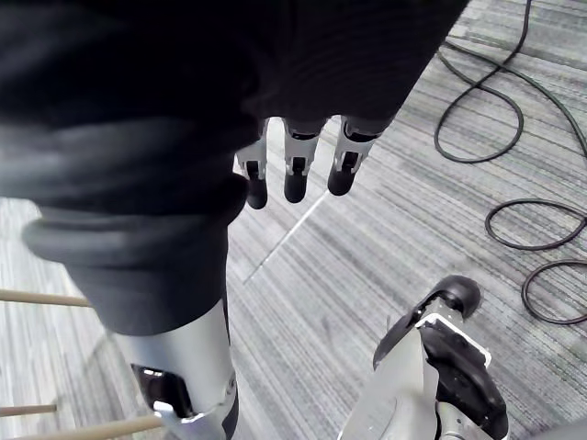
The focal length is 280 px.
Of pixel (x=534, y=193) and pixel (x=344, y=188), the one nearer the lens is pixel (x=344, y=188).
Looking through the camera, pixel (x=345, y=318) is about 19.3 inches away.
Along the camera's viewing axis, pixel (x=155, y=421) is 19.8 inches out.
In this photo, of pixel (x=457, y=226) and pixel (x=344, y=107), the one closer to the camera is pixel (x=344, y=107).
